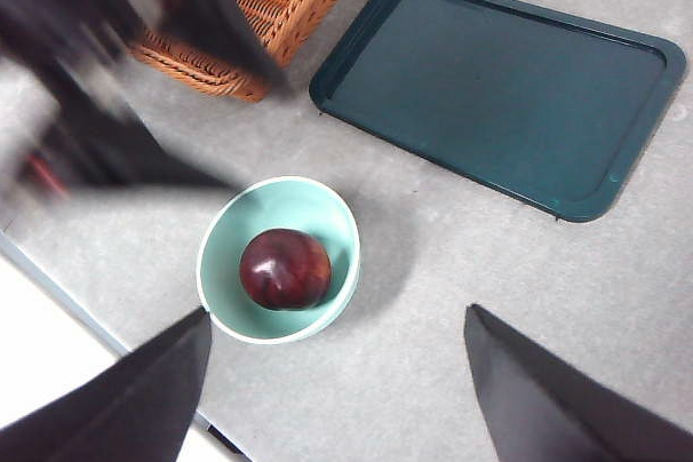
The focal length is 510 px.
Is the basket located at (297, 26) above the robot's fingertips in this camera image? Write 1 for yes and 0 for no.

1

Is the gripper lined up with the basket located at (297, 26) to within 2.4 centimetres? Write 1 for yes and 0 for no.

0

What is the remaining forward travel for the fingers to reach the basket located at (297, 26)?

38.8 centimetres

